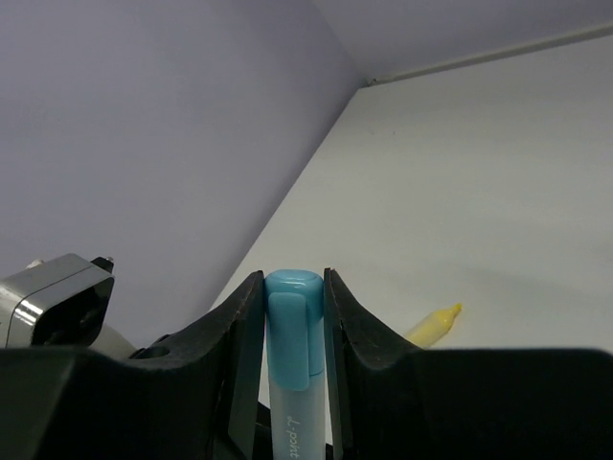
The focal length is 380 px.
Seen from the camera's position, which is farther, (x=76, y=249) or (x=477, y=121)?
(x=76, y=249)

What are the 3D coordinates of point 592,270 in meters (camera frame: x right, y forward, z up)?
(0.236, 0.311, -0.031)

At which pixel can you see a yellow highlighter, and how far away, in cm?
[436,324], 36.2 cm

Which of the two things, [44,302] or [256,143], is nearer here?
[44,302]

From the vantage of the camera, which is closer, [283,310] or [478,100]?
[283,310]

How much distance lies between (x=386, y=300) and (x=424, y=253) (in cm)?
6.9

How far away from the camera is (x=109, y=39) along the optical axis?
0.52 metres

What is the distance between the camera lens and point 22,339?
5.22 inches

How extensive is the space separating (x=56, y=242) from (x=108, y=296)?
1.458 ft

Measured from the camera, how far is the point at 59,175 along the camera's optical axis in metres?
0.52

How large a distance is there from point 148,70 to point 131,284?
0.33 m

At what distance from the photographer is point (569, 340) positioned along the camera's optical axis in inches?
11.56

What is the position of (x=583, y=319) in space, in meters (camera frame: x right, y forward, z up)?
(0.217, 0.295, -0.068)

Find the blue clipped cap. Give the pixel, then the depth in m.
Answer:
(292,321), 0.147 m

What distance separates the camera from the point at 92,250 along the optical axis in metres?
0.56

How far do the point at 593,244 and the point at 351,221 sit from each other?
29.2 cm

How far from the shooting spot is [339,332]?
0.09 metres

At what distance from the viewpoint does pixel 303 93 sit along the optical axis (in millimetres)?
711

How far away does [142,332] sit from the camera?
62.1 cm
